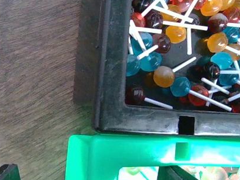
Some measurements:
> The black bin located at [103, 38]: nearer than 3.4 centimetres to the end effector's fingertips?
no
